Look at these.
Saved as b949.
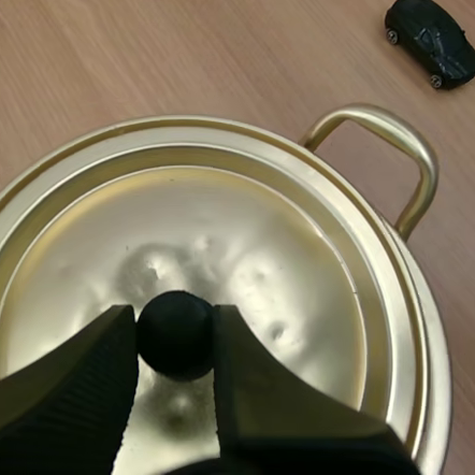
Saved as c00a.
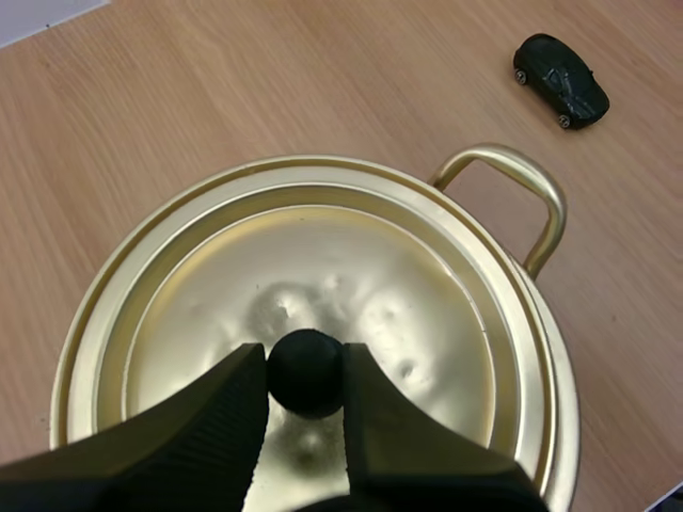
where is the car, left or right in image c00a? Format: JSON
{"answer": "right"}
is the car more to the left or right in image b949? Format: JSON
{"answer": "right"}
